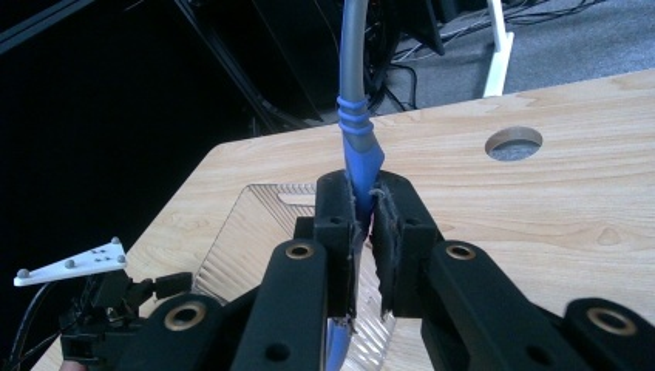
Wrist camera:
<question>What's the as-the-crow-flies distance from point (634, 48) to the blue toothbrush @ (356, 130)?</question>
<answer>about 150.2 centimetres</answer>
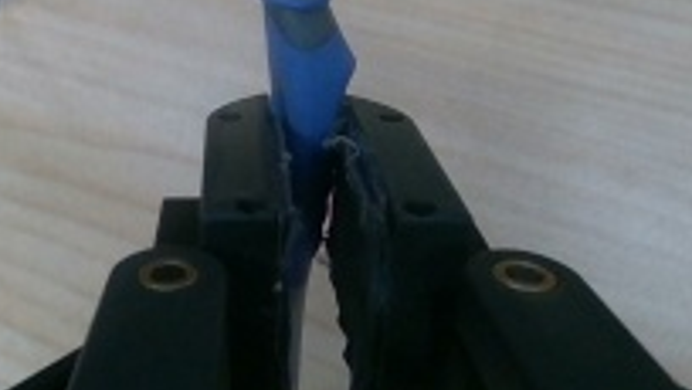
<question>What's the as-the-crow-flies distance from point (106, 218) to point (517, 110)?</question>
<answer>about 10.4 centimetres</answer>
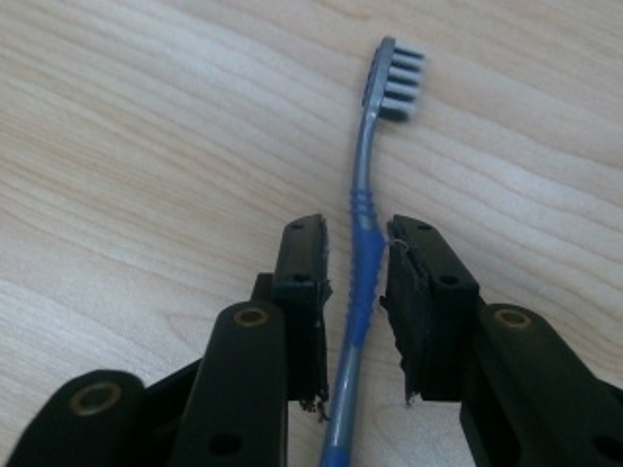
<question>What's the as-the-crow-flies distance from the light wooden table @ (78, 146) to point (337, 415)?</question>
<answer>about 12.8 centimetres</answer>
